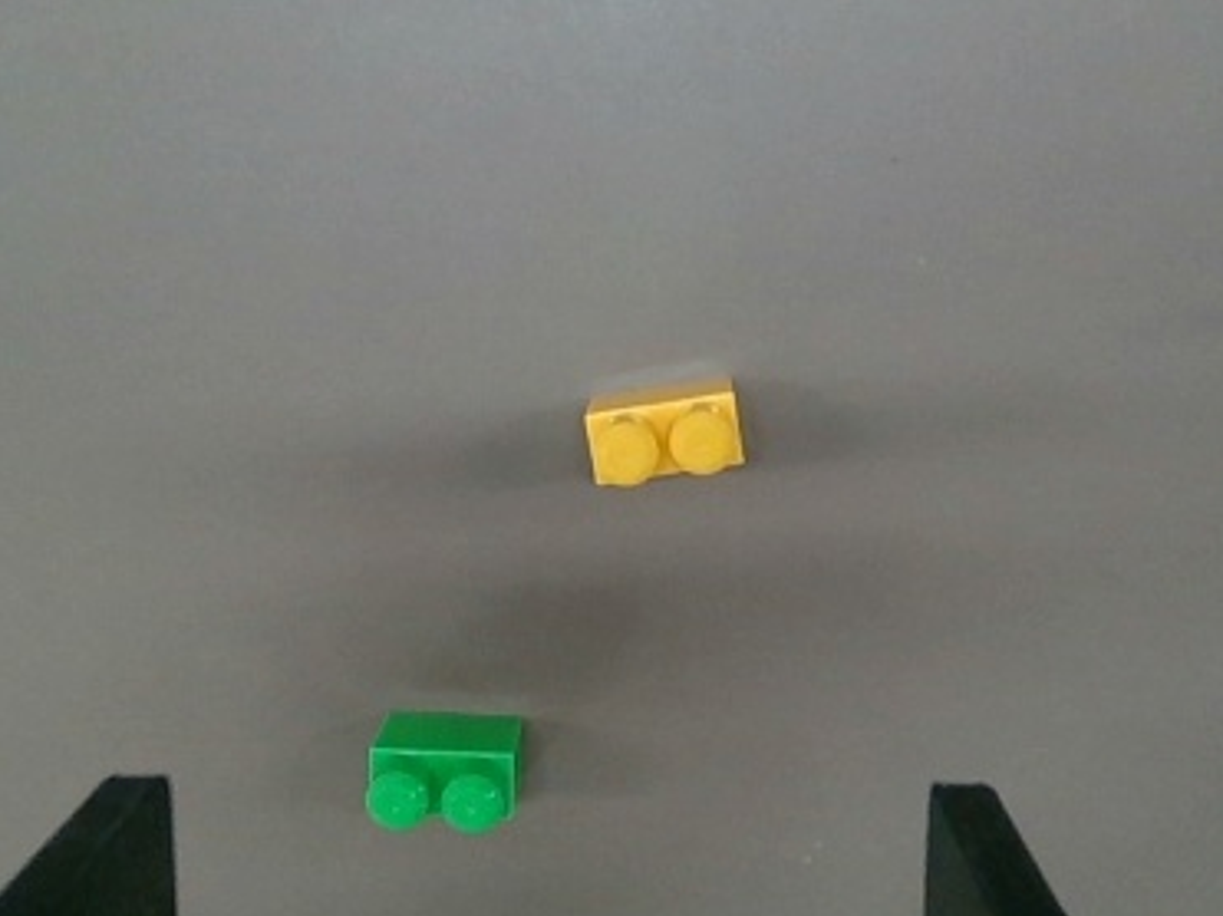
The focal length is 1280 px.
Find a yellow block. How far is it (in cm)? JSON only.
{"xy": [667, 429], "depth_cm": 52.2}
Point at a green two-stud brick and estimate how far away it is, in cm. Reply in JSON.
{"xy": [453, 766], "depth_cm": 54.8}
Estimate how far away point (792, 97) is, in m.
0.543
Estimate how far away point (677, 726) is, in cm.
58.4
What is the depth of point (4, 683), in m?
0.584
